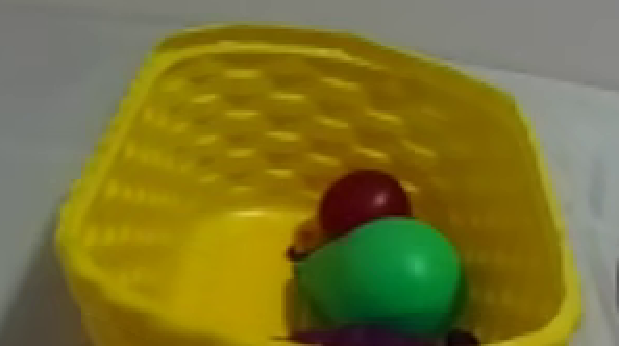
range to the spot at pixel (x=392, y=186) - 41.3 centimetres.
depth at the spot at pixel (x=526, y=23) - 64.7 centimetres.
the spot at pixel (x=296, y=272) range from camera - 38.3 centimetres.
shallower of the spot at pixel (x=265, y=313) and the spot at pixel (x=419, y=340) - The spot at pixel (x=419, y=340).
